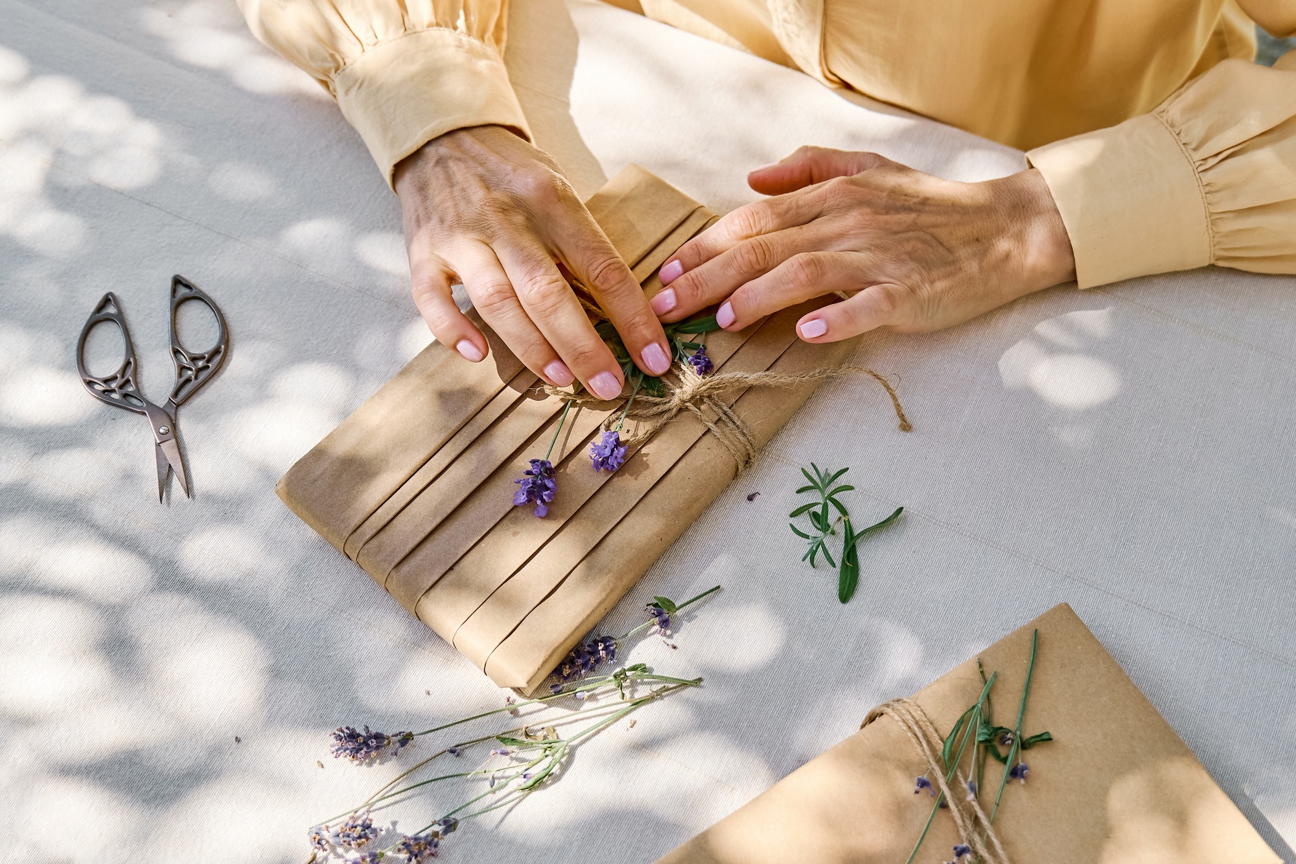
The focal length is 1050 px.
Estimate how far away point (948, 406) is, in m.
0.49
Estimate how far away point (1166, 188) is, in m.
0.50
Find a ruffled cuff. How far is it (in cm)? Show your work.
Pixel: (424, 93)
Opposite edges: (338, 105), (507, 80)
Size in the image = √((507 - 338)² + (105 - 80)²) = 171 px
Physical size ≈ 8.9 cm
Depth = focal length · physical size / size in the image = 1050 · 8.9 / 171 = 54.6 cm
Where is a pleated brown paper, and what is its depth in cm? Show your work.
Pixel: (490, 435)
Opposite edges: (377, 579), (820, 303)
Size in the image = √((820 - 377)² + (579 - 303)²) = 522 px
Physical size ≈ 22.8 cm
Depth = focal length · physical size / size in the image = 1050 · 22.8 / 522 = 45.9 cm
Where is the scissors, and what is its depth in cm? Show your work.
Pixel: (183, 376)
Opposite edges: (159, 498), (172, 278)
Size in the image = √((172 - 159)² + (498 - 278)²) = 220 px
Physical size ≈ 10.5 cm
Depth = focal length · physical size / size in the image = 1050 · 10.5 / 220 = 50.1 cm
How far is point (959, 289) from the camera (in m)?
0.50
